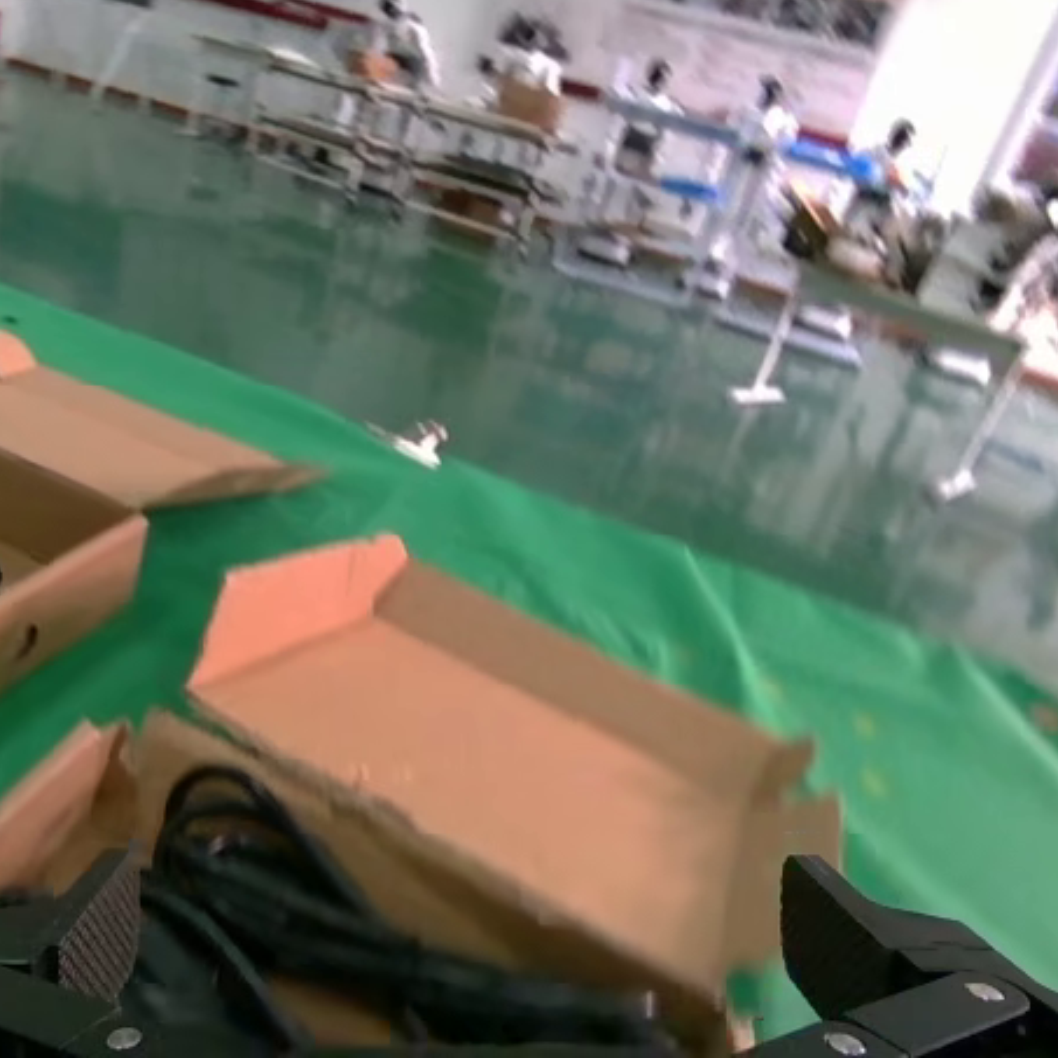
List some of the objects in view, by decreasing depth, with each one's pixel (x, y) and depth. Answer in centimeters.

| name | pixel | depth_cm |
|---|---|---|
| humanoid robot | [526, 52] | 474.9 |
| humanoid robot | [634, 152] | 459.8 |
| open cardboard box | [540, 108] | 452.6 |
| humanoid robot | [767, 127] | 420.6 |
| open cardboard box | [627, 809] | 41.3 |
| black cable | [225, 846] | 32.5 |

